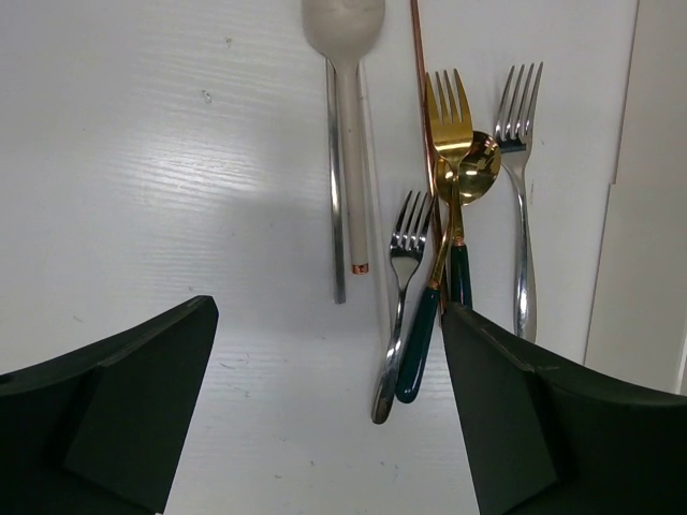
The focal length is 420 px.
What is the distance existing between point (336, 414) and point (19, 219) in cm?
23.2

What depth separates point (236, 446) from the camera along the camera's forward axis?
0.290 meters

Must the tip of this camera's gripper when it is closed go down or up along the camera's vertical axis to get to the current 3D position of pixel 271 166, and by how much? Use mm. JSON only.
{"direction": "up", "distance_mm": 74}

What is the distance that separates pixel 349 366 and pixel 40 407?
0.771ft

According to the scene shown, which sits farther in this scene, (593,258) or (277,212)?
(593,258)

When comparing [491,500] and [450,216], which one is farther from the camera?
[450,216]

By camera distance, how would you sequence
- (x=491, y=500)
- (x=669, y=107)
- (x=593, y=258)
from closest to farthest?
(x=491, y=500) < (x=669, y=107) < (x=593, y=258)

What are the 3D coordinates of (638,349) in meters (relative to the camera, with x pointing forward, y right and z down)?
(0.262, 0.185, 0.055)

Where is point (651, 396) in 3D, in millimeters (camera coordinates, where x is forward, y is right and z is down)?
(67, 50, 22)

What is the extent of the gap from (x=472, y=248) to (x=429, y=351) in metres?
0.078

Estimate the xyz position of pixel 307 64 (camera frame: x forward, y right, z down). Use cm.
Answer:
(24.6, -2.1, -11.5)

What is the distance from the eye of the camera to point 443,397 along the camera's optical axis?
30.5cm

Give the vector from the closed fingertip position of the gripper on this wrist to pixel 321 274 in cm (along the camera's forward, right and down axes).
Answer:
(12.4, -0.8, -0.8)

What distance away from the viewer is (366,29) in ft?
0.744

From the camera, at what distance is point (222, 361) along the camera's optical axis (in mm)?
276

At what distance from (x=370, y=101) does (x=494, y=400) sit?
0.205 m

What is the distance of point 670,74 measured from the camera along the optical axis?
0.243 metres

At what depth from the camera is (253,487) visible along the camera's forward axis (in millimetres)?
299

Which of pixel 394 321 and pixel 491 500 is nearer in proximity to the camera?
pixel 491 500

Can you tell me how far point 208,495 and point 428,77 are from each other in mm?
316

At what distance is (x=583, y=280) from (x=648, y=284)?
4.9 cm

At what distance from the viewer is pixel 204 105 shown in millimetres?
243

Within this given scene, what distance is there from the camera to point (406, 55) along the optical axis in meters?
0.253

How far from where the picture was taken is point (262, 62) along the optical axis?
243 millimetres

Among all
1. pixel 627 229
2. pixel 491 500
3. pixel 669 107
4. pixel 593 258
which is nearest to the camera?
pixel 491 500

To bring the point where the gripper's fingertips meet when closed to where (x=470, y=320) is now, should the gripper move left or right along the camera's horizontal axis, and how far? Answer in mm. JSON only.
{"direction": "right", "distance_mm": 42}

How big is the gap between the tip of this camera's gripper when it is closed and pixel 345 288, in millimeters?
128
